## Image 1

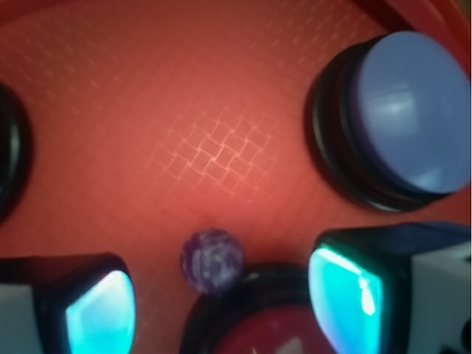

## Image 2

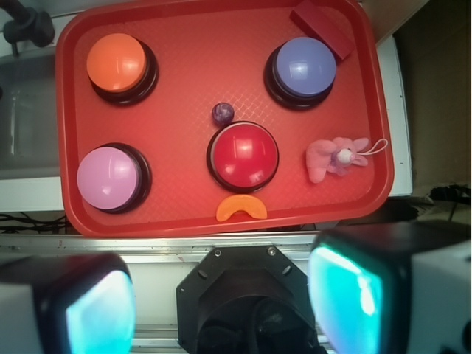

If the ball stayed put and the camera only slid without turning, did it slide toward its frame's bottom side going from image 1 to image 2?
Yes
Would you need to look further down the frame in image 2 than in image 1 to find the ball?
No
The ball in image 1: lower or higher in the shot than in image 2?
Lower
